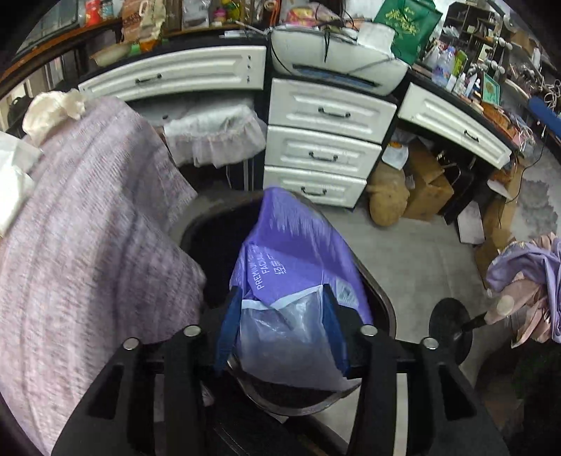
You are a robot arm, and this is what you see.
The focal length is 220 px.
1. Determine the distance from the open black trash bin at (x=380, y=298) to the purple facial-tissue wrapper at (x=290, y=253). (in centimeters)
17.5 cm or so.
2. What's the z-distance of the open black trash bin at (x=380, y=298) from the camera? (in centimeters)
It's roughly 24.9 cm from the lens.
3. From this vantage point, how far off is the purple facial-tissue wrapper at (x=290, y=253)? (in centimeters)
Maybe 14.4 cm.
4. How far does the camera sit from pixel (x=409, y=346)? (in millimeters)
The camera is 67 mm from pixel (x=409, y=346).
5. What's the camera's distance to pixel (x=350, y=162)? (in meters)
Depth: 0.769 m.
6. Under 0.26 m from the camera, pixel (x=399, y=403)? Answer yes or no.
No.
